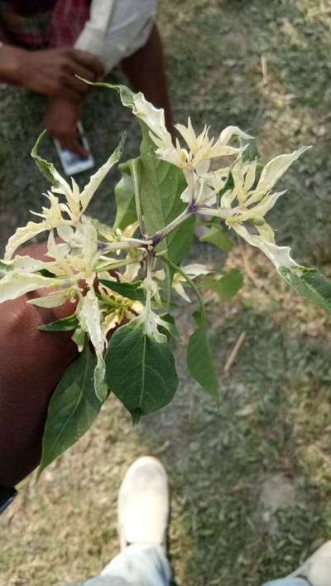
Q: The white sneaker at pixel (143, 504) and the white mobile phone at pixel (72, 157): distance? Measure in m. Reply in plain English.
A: roughly 0.72 m
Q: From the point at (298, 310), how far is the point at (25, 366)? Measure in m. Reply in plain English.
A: Roughly 0.93 m in a straight line.
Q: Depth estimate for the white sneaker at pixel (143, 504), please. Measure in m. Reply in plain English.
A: About 1.83 m from the camera.
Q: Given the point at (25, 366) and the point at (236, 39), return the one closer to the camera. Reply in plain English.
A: The point at (25, 366) is the nearer one.
